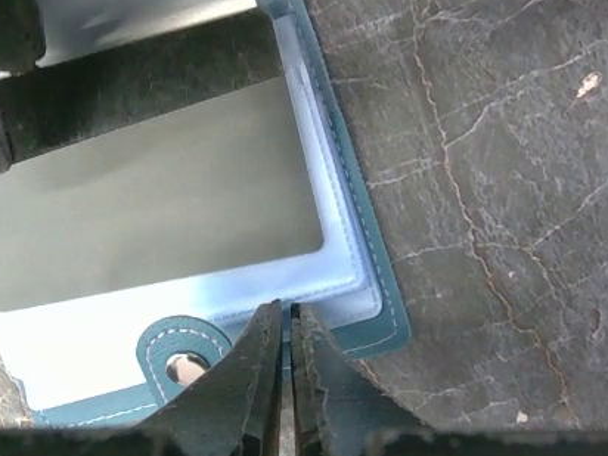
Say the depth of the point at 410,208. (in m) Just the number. 0.150
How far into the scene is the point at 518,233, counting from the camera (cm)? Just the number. 14.8
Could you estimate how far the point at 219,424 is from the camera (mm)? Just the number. 78
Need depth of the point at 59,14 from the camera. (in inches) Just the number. 5.8
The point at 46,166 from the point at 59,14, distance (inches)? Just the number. 1.4
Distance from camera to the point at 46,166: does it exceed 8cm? Yep.
